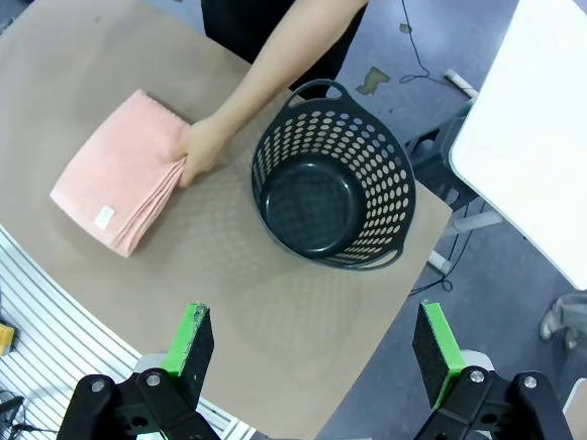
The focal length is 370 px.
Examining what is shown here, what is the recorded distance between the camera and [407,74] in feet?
5.99

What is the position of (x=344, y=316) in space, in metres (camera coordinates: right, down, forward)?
(0.096, 0.184, 0.675)

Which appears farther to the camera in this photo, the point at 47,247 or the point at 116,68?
the point at 116,68

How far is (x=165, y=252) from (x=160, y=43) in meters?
0.46

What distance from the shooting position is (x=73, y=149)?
0.65m

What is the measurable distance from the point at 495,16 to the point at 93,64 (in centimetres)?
262.0

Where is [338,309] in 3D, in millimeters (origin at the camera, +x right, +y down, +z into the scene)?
(86, 170, 676)

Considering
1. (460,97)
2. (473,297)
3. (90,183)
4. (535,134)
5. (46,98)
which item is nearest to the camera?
(90,183)

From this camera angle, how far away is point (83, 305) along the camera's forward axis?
1.978ft

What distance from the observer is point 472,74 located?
191.9cm

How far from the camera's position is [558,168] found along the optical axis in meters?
0.84

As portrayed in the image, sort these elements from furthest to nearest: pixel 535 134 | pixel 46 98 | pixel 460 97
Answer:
pixel 460 97 → pixel 535 134 → pixel 46 98

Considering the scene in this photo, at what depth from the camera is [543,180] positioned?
2.689ft

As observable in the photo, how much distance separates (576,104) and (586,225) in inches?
16.42

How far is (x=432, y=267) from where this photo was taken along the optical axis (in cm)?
167.3

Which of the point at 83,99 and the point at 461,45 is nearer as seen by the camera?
the point at 83,99

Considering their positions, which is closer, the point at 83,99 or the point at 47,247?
the point at 47,247

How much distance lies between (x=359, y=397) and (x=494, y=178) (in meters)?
1.20

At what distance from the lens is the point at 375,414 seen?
152.9 centimetres

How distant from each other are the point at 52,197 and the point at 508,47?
124.3 cm

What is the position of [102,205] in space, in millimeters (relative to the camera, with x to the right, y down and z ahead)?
(-338, -25, 585)

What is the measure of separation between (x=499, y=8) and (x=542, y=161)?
2.09 meters

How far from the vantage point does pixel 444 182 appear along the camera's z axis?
138.1 cm
